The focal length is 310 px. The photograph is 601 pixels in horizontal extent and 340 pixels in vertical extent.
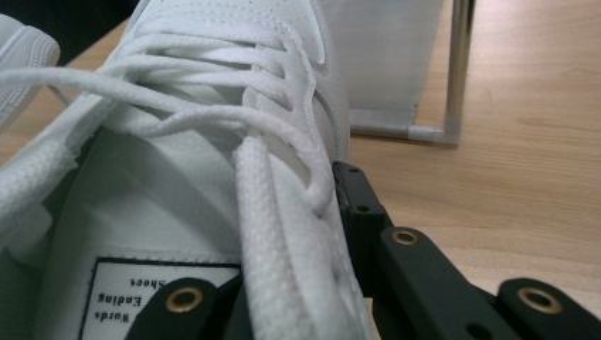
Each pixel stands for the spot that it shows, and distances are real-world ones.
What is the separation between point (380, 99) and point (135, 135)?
218mm

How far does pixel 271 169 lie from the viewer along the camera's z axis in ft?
0.243

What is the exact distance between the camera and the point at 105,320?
0.084 meters

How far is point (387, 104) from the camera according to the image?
26.3 cm

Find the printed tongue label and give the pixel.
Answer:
(143, 298)

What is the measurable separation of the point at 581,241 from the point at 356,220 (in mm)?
161

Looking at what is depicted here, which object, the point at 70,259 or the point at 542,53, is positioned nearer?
the point at 70,259

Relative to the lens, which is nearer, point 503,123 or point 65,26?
point 503,123

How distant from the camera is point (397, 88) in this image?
0.273 meters

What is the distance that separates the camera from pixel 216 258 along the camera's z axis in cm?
9.2

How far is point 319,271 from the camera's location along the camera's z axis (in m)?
0.058

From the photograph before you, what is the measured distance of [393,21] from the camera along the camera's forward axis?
34.3 cm

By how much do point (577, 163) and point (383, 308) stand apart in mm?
195

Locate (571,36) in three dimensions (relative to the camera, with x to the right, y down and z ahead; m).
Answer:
(0.230, -0.113, 0.259)

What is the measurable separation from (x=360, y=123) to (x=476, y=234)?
11.7cm

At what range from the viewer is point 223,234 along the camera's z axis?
0.094m

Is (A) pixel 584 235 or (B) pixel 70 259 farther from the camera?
(A) pixel 584 235

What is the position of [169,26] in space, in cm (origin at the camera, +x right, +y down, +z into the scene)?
(-5.0, -5.5, 11.8)
